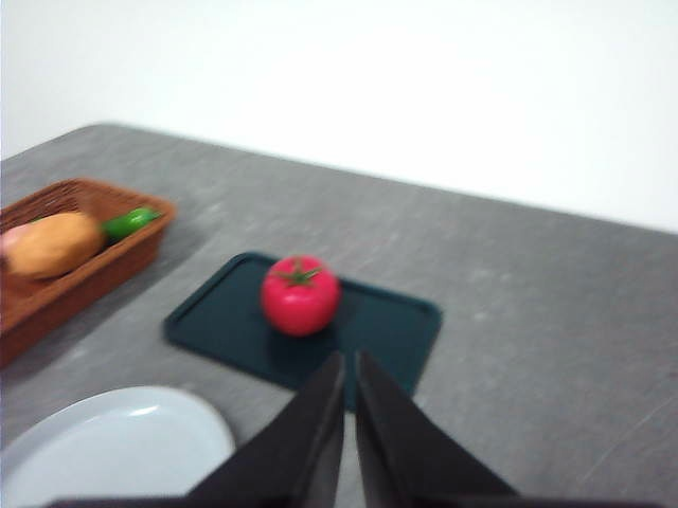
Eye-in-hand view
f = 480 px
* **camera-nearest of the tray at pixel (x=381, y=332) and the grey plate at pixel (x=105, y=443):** The grey plate
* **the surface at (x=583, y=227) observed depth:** 26.6 inches
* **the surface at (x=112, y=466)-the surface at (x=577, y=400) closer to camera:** The surface at (x=112, y=466)
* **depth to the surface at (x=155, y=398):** 16.3 inches
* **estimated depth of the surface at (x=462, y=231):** 26.2 inches
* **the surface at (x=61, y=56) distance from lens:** 36.4 inches
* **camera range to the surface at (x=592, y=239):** 25.6 inches
